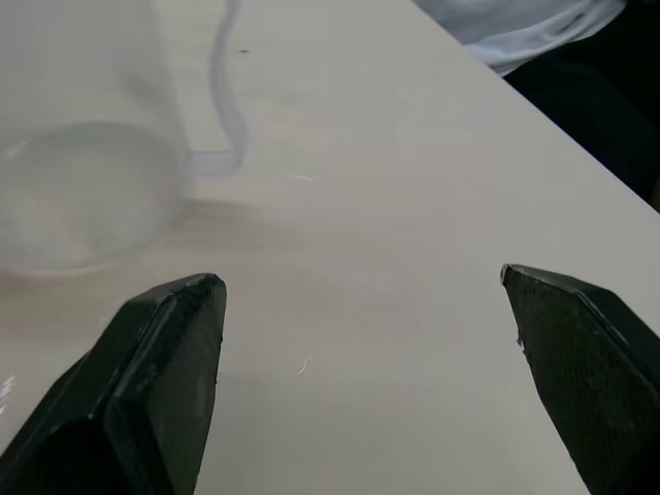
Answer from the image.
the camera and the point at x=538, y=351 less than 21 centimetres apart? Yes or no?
yes

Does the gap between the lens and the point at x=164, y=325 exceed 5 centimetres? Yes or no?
yes

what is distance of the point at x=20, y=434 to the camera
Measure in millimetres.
Looks like 57 millimetres.

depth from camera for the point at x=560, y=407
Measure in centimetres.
Its depth is about 7.8 centimetres.

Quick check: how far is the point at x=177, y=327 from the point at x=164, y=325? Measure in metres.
Close to 0.003 metres.

